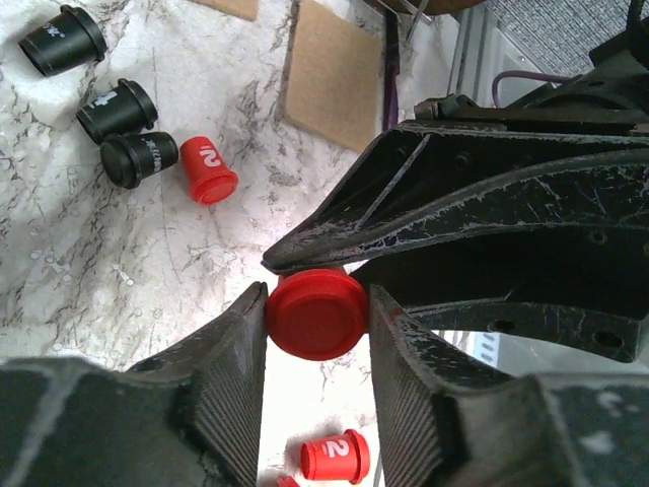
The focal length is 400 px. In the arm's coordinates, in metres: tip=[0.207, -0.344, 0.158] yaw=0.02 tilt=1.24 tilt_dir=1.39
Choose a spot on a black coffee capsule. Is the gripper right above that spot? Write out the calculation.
Black coffee capsule: at (71, 40)
Spot straight below the gripper: (307, 292)
Offset right in the picture ≈ -0.108 m
Offset up in the picture ≈ 0.175 m
Picture right, in the arm's axes = (cos(yaw), sin(yaw)) = (cos(0.02), sin(0.02)) = (1.000, 0.020)
Picture up, in the arm's axes = (-sin(yaw), cos(yaw)) = (-0.020, 1.000)
Move = offset right × picture right + offset up × picture up = -0.108 × (1.000, 0.020) + 0.175 × (-0.020, 1.000) = (-0.112, 0.173) m
Target = tip + move = (0.207, -0.344) + (-0.112, 0.173) = (0.095, -0.171) m
Length of the move = √((-0.112)² + 0.173²) = 0.206 m
Lined up (within 0.02 m)? 0.206 ≥ 0.02, so no
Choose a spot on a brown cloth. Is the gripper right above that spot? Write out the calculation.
Brown cloth: at (335, 75)
Spot straight below the gripper: (307, 292)
Offset right in the picture ≈ 0.106 m
Offset up in the picture ≈ 0.254 m
Picture right, in the arm's axes = (cos(yaw), sin(yaw)) = (cos(0.02), sin(0.02)) = (1.000, 0.020)
Picture up, in the arm's axes = (-sin(yaw), cos(yaw)) = (-0.020, 1.000)
Move = offset right × picture right + offset up × picture up = 0.106 × (1.000, 0.020) + 0.254 × (-0.020, 1.000) = (0.101, 0.256) m
Target = tip + move = (0.207, -0.344) + (0.101, 0.256) = (0.308, -0.088) m
Length of the move = √(0.101² + 0.256²) = 0.275 m
Lined up (within 0.02 m)? 0.275 ≥ 0.02, so no
